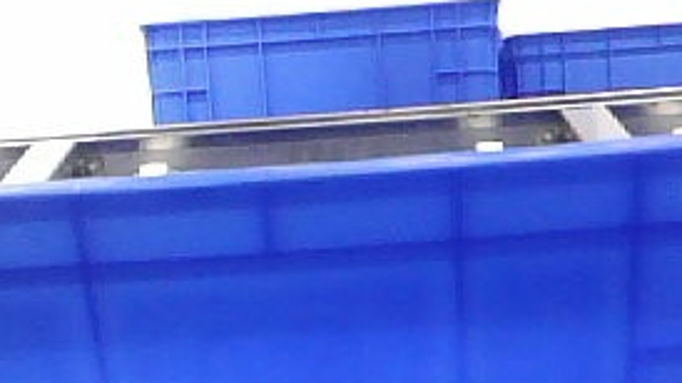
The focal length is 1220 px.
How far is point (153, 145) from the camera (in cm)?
113.5
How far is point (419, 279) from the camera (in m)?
0.457
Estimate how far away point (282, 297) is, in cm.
46.0
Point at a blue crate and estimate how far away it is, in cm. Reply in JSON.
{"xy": [404, 55], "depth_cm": 150.7}
